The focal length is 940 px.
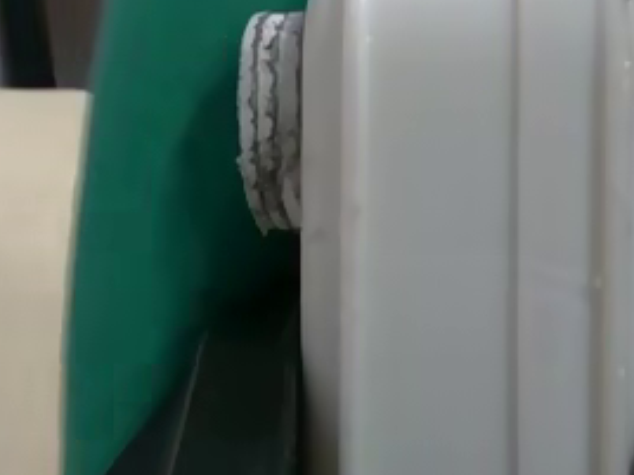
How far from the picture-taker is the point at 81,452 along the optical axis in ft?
0.272

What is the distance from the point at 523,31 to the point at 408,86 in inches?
0.40

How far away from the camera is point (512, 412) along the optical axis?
0.068m

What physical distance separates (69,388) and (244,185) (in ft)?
0.079

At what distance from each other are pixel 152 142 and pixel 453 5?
0.101ft

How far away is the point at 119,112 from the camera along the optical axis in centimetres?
8.7

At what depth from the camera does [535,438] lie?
0.223 feet

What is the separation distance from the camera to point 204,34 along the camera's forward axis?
0.280 feet

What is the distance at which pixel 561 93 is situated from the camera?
0.241 ft

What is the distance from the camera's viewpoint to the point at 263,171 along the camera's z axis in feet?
0.273

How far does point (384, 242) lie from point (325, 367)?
11 mm

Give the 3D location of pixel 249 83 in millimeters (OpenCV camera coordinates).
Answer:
(-6, -14, 86)

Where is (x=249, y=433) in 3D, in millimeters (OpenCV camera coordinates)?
(-5, 14, 67)

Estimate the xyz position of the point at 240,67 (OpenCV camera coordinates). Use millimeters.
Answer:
(-7, -16, 87)

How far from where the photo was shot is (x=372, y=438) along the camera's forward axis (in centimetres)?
6.9

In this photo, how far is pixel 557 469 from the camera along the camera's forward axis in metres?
0.068
